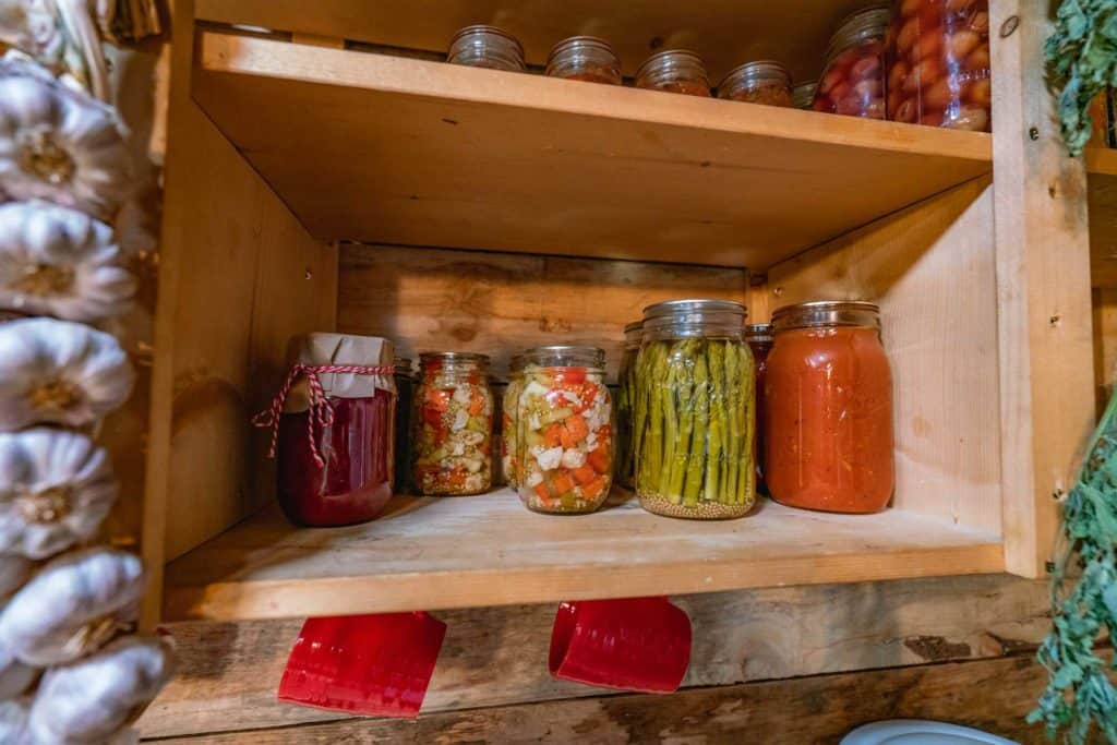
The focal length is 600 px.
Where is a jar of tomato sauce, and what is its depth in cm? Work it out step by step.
Position in the image: (829, 409)
Endpoints: (825, 301), (833, 512)
Span in the image = sqrt((833 - 825)^2 + (512 - 301)^2) = 211 px
Real span ≈ 16.7 cm
Depth = focal length * real span / span in the image = 600 * 16.7 / 211 = 47.5 cm
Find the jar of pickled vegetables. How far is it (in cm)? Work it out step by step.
Position in the image: (696, 410)
Endpoints: (694, 300), (696, 517)
Span in the image = sqrt((696 - 694)^2 + (517 - 300)^2) = 217 px
Real span ≈ 16.8 cm
Depth = focal length * real span / span in the image = 600 * 16.8 / 217 = 46.5 cm
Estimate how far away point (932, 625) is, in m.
0.630
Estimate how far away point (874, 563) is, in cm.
38.3
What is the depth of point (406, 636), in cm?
40.8
